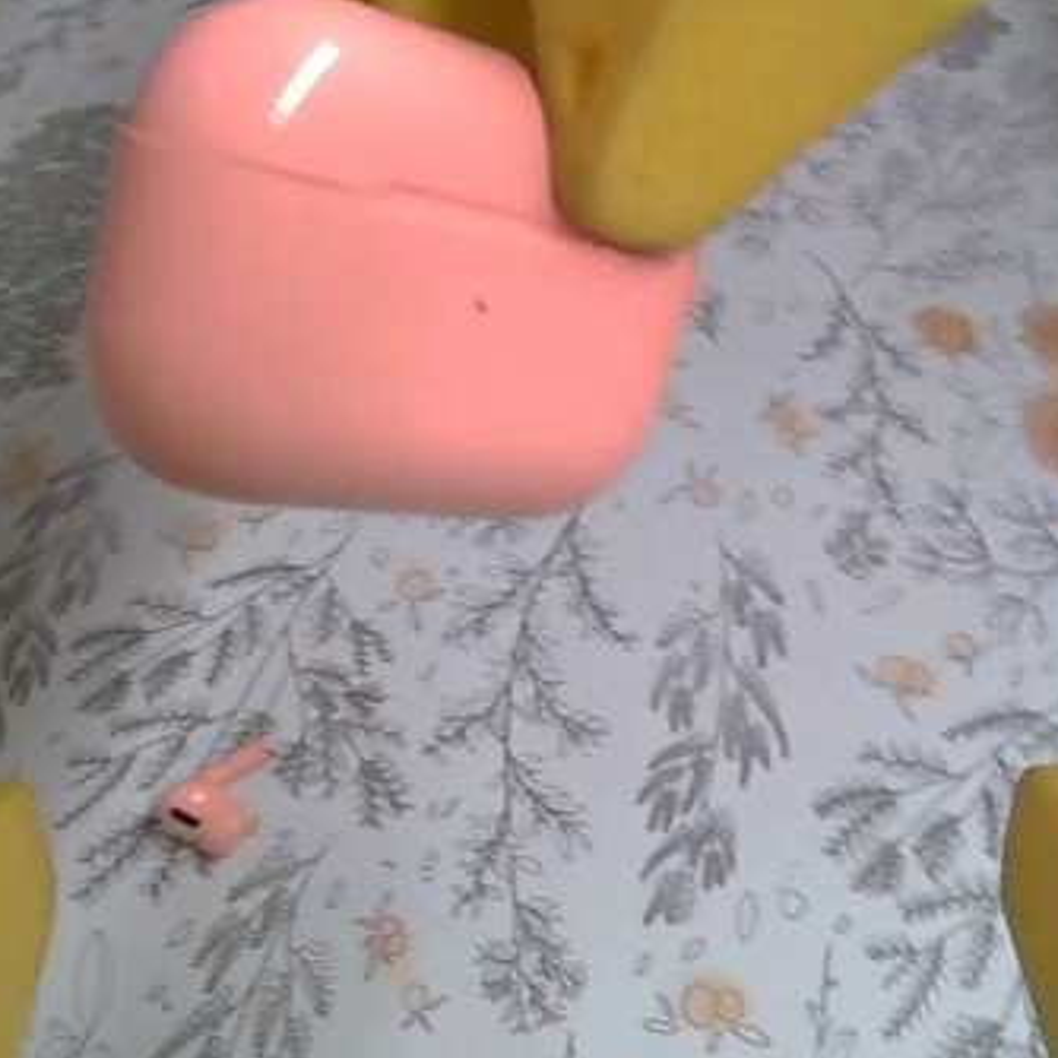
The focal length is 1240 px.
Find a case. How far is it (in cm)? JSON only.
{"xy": [381, 299], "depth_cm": 10.2}
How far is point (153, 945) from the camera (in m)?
0.288
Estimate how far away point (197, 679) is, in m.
0.333
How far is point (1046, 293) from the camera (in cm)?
41.4
